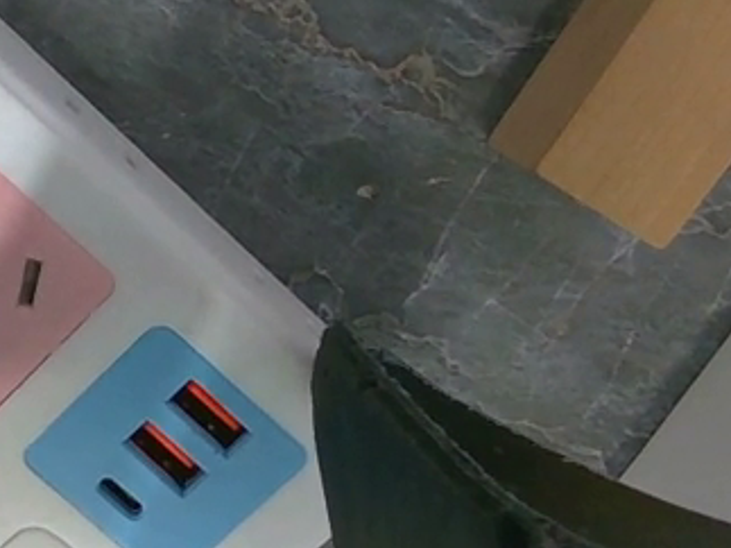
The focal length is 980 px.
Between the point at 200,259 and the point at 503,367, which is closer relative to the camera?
the point at 200,259

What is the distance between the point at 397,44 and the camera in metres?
0.172

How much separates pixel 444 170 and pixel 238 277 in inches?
1.85

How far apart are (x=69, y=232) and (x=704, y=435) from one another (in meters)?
0.120

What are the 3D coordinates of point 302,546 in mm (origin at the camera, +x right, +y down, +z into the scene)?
(-11, 45, 164)

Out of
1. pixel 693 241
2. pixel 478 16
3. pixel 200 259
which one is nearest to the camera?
pixel 200 259

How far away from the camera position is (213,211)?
0.175 meters

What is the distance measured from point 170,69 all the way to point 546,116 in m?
0.062

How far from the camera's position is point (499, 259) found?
18.8cm

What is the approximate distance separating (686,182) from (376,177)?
0.048 m

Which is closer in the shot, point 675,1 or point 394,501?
point 394,501

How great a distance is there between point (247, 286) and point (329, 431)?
1.07 inches

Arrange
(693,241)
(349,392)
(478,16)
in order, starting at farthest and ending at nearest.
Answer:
(693,241), (478,16), (349,392)

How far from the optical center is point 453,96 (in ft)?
0.580

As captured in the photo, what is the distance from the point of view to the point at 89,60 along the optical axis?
0.163 meters

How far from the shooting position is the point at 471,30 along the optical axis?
6.85 inches

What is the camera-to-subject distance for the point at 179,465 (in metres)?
0.158

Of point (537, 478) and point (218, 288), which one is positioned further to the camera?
point (218, 288)

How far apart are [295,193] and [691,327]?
78 millimetres

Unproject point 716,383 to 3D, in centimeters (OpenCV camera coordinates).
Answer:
(6.1, 1.9, 19.7)

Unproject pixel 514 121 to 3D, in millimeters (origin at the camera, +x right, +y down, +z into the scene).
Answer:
(24, -26, 175)

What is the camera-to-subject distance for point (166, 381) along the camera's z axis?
15.1 centimetres

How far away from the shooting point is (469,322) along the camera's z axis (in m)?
0.191
